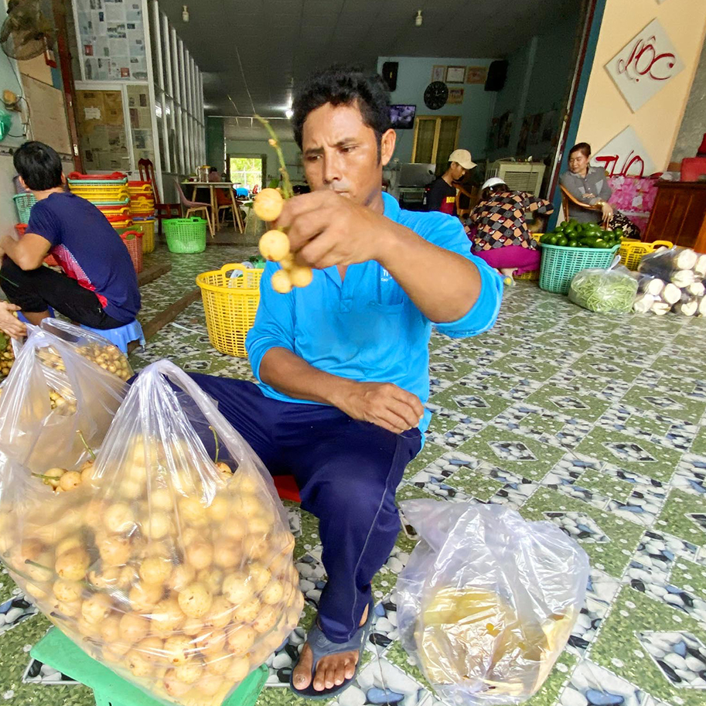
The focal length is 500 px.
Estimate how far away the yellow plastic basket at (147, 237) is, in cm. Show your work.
Edge pixels: (144, 218), (145, 253)
True size ≈ 39.1 cm
Size in the image = √((145 − 144)² + (253 − 218)²) = 35 px
Depth = focal length × true size ÷ size in the image = 500 × 39.1 ÷ 35 = 558.6 cm
